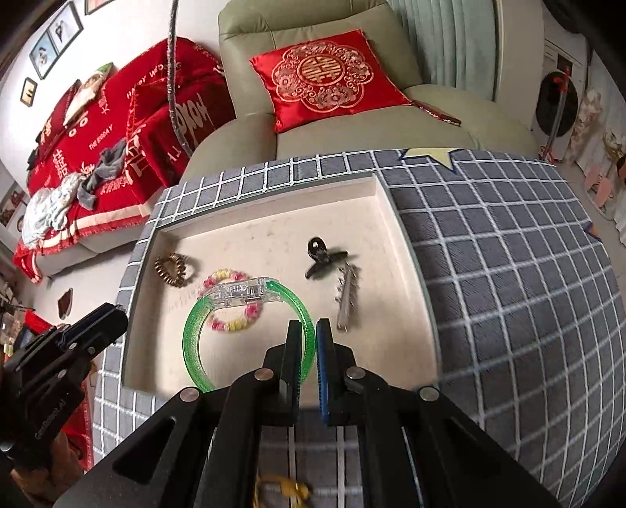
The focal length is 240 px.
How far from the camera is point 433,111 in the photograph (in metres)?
0.469

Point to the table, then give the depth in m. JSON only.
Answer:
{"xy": [508, 273], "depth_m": 0.180}

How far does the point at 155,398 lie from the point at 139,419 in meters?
0.044

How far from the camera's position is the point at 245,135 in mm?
574

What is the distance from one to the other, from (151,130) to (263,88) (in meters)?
0.420

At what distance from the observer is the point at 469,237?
0.212 m

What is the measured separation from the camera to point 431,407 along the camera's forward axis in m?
0.056

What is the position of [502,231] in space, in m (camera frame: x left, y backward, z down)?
(-0.222, -0.204, -0.041)

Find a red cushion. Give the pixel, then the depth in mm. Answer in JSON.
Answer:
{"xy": [328, 77], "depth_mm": 548}

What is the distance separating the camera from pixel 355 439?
0.486 feet

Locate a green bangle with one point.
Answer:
(196, 324)

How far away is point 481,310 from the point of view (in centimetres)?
17.3

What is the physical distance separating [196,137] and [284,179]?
0.758 m

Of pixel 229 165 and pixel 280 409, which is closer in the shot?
pixel 280 409

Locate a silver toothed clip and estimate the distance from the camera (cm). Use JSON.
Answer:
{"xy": [346, 299], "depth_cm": 20.2}

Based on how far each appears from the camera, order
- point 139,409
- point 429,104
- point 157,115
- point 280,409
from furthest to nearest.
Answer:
point 157,115, point 429,104, point 139,409, point 280,409

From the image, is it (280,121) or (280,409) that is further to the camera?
(280,121)

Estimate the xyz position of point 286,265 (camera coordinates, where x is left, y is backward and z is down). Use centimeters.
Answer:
(1.9, -23.9, -0.2)

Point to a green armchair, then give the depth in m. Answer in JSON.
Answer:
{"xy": [352, 133], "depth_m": 0.512}

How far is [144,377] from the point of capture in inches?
7.99

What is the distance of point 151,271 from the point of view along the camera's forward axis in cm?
26.0

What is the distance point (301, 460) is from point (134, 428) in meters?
0.203
